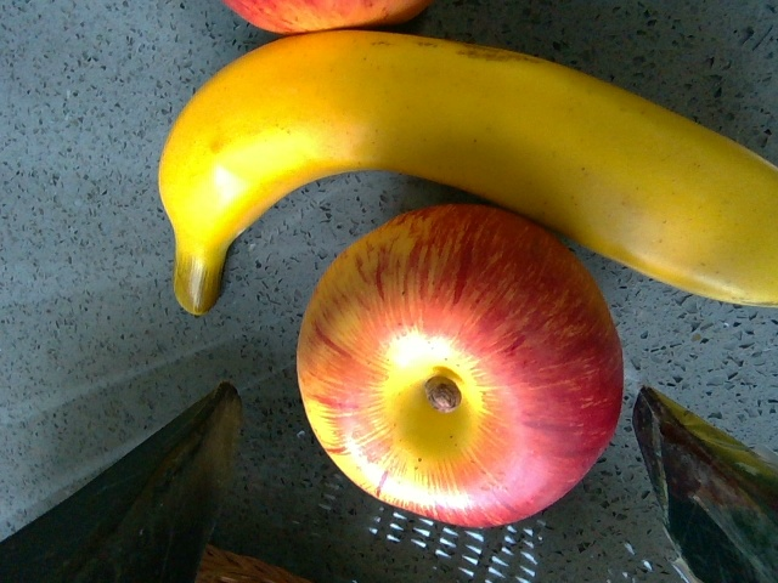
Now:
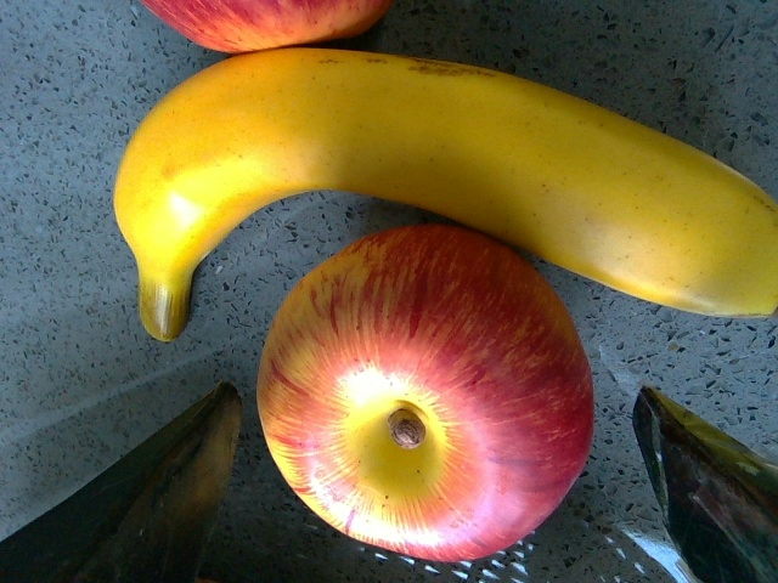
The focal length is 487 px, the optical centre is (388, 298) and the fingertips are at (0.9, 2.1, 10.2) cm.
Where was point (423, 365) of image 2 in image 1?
[465, 330]
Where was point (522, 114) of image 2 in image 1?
[565, 100]
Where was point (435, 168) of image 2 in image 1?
[478, 149]
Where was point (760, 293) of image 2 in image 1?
out of view
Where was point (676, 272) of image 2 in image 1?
[708, 258]
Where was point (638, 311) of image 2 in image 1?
[664, 301]
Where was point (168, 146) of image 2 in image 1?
[218, 120]
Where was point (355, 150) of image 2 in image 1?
[401, 129]
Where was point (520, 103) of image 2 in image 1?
[565, 89]
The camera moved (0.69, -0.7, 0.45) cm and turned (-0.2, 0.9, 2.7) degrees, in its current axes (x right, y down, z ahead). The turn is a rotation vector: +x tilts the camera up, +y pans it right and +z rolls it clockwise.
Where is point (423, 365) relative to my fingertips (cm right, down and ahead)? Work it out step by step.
In image 1: (465, 330)
Lens distortion: small
With the camera's turn undone = (465, 330) rotated by (0.2, -0.9, -2.7) degrees = (459, 325)
Shift in y = 325 - 365 = -40 px
Pixels from centre = 325 - 298 = 27 px
Depth = (focal length × move down - pixels from centre × move ahead) / shift = (487 × (-0.7) - 27 × 0.45) / (-40) = (-340.9 - 12.15) / (-40) = -353.05 / (-40) = 8.8 cm
Right of the camera = (x - centre x) × depth / focal length = (423 - 388) × 8.8 / 487 = 0.6 cm
Down from the camera = (y - centre y) × depth / focal length = (365 - 298) × 8.8 / 487 = 1.2 cm
From the fingertips = (right, down, depth) - fingertips = (0.6, 1.2, 8.8) - (0.9, 2.1, 10.2) = (-0.3, -0.9, -1.4) cm
If I closed now, would that point be between the fingertips? maybe
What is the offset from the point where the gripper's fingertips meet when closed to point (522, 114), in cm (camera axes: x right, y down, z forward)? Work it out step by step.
In image 1: (565, 100)
Lens distortion: small
With the camera's turn undone = (565, 100) rotated by (0.2, -0.9, -2.7) degrees = (547, 91)
Shift in x = 547 - 522 = 25 px
Pixels from centre = 547 - 388 = 159 px
Depth = (focal length × move right - pixels from centre × move ahead) / shift = (487 × 0.69 - 159 × 0.45) / 25 = (336.03 - 71.55) / 25 = 264.48 / 25 = 10.6 cm
Right of the camera = (x - centre x) × depth / focal length = (522 - 388) × 10.6 / 487 = 2.9 cm
Down from the camera = (y - centre y) × depth / focal length = (114 - 298) × 10.6 / 487 = -4.0 cm
From the fingertips = (right, down, depth) - fingertips = (2.9, -4.0, 10.6) - (0.9, 2.1, 10.2) = (2.0, -6.1, 0.4) cm
If I closed now, would that point be between the fingertips? no
